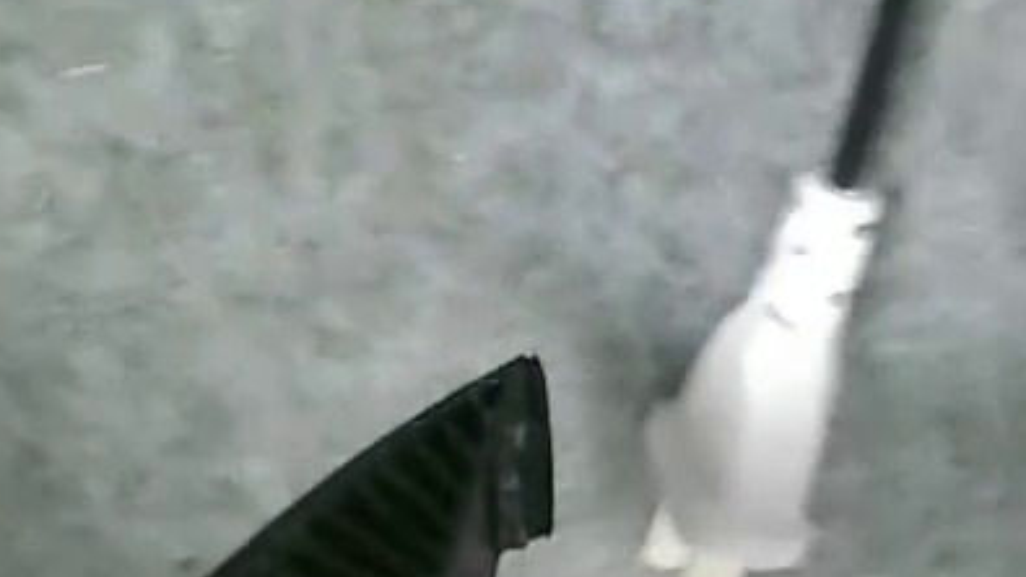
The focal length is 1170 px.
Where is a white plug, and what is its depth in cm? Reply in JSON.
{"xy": [736, 445], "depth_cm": 12.6}
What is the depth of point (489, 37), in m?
0.12
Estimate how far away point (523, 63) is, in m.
0.12
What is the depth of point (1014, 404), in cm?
13.4
